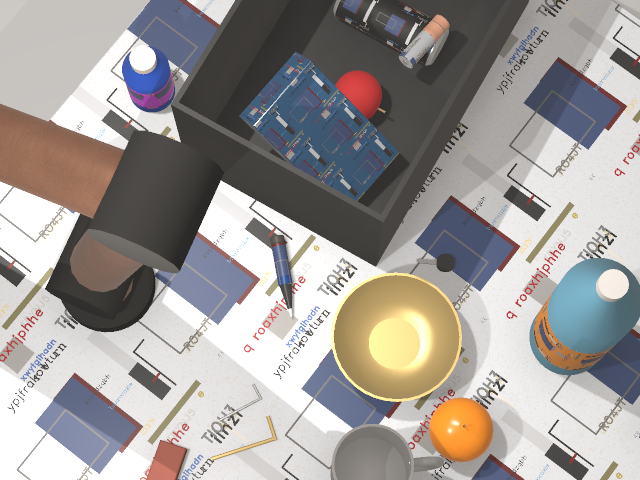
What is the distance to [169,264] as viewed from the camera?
1.373m

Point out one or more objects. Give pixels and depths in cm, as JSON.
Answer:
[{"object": "marker", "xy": [282, 269], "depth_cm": 195.1}, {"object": "bottle", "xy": [585, 316], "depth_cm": 169.4}]

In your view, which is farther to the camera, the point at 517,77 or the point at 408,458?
the point at 517,77

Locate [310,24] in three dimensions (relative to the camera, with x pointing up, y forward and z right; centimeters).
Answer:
(26.2, 203.5, -1.2)

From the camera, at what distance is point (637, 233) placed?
1.980 m

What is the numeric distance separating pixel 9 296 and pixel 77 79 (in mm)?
919

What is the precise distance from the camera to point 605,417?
193.0cm

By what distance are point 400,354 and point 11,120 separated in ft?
2.158

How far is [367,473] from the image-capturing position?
1910mm

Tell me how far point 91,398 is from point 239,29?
45.7 cm

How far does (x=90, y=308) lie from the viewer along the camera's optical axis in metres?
1.847

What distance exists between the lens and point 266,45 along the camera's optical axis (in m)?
2.028

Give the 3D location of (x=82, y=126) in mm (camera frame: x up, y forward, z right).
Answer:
(136, 2007, -285)

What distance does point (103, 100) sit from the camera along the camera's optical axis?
2.015 m

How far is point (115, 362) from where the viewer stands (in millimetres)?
1942

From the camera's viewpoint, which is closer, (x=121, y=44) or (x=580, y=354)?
(x=580, y=354)

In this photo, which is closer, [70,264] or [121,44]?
[70,264]

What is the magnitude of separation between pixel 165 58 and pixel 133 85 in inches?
1.92
